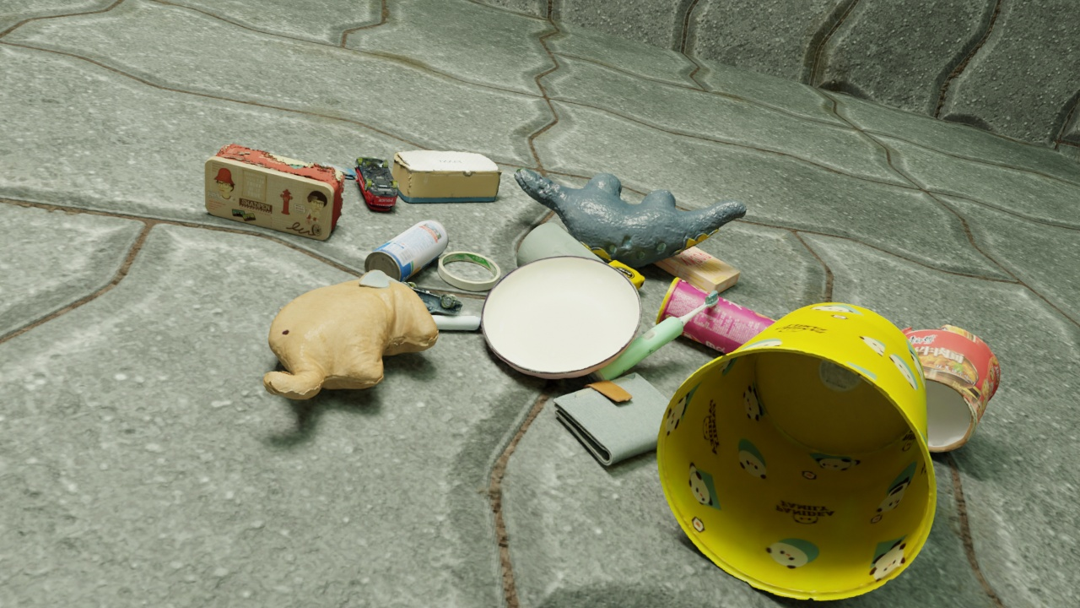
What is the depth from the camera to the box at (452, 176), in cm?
125.6
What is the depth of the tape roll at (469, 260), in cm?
105.4
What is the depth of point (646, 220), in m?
1.135
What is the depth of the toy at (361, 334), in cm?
79.6
